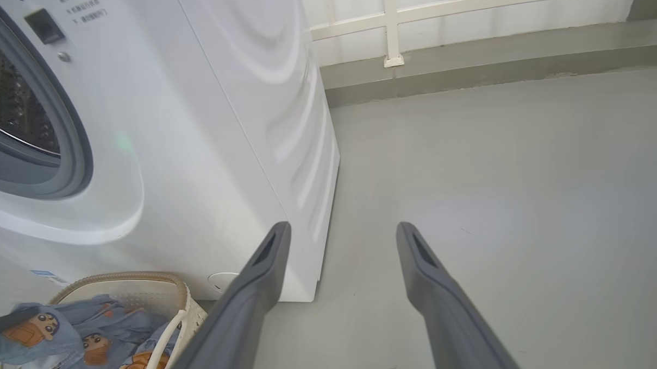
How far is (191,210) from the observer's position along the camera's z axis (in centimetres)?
29.7

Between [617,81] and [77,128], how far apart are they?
1.165 meters

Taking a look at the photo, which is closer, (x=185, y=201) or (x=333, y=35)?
(x=185, y=201)

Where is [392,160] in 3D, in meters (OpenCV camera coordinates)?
(0.164, -0.061, 0.686)

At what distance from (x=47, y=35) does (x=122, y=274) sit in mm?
365

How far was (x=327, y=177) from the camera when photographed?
1.911 feet

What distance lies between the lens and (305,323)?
43.3cm

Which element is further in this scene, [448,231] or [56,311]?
[448,231]

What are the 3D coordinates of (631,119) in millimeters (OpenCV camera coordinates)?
(708, -154, 581)

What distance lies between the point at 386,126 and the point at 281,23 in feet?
1.628

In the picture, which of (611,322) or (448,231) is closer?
(611,322)

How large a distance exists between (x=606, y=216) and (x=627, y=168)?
0.149 metres

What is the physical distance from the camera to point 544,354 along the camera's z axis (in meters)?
0.322

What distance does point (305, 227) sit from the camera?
0.420 meters

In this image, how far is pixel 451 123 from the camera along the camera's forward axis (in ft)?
2.438

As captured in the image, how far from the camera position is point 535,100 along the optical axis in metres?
0.729

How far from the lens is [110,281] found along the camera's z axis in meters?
0.441

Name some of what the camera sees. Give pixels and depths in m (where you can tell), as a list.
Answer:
- grey gasket (75, 150): 0.277 m
- steel drum (9, 111)
